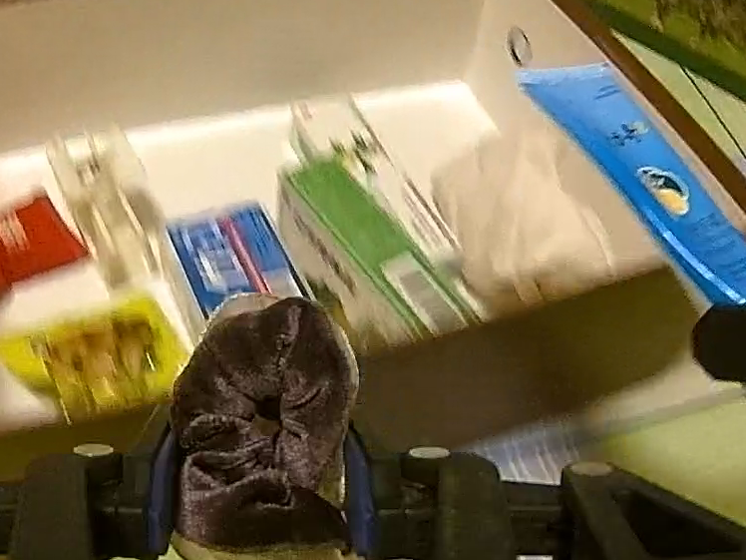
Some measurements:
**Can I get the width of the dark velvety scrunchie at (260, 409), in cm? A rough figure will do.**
3

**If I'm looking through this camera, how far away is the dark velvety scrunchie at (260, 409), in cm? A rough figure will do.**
13

